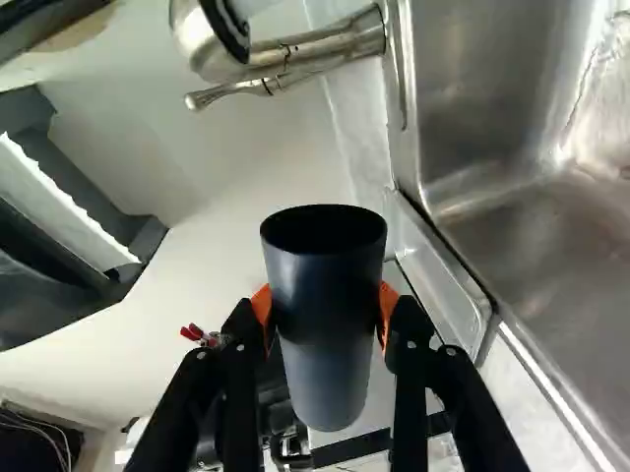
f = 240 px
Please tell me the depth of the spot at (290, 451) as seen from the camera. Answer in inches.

Its depth is about 29.2 inches.

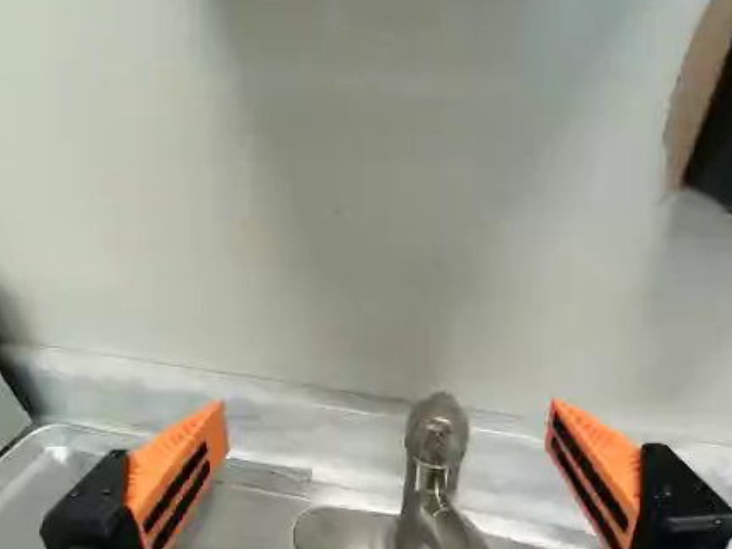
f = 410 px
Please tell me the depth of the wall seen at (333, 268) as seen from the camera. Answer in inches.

Its depth is about 14.8 inches.

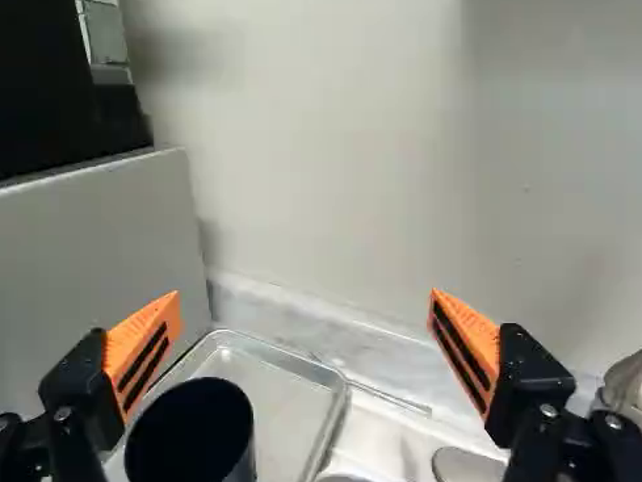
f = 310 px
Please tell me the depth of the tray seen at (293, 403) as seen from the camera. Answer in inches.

Its depth is about 17.2 inches.

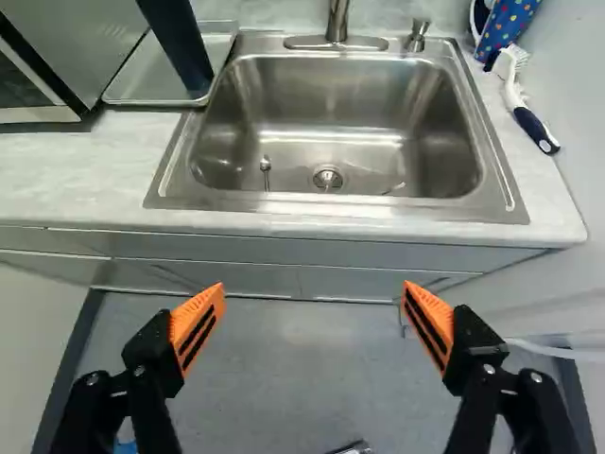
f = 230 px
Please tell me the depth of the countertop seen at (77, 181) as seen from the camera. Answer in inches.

Its depth is about 15.9 inches.

